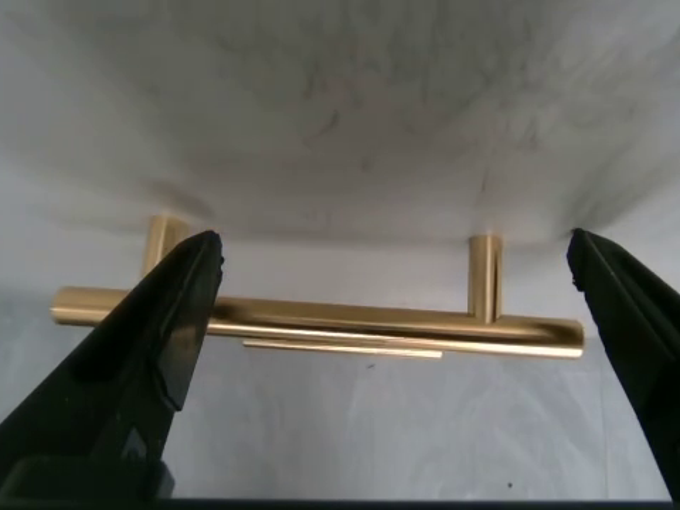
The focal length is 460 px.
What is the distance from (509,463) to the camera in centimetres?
49.2

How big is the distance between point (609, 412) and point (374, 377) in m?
0.26

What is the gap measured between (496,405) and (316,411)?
20.1 centimetres

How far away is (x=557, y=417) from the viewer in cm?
49.7

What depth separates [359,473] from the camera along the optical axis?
0.50 metres

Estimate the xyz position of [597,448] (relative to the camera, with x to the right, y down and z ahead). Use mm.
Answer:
(281, 212, 486)

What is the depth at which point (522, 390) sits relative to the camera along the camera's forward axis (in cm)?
50.7

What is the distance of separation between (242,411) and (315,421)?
0.272 feet

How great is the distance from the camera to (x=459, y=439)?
1.643 ft

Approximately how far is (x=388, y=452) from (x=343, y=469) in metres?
0.05

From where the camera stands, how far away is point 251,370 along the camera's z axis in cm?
53.6

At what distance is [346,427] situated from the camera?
51.3 cm

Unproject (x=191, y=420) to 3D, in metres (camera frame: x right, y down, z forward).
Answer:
(-0.166, 0.186, 0.528)

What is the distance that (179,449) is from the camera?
52.4cm

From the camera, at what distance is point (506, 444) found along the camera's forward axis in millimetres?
496

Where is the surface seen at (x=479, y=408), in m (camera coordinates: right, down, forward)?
(0.156, 0.172, 0.506)
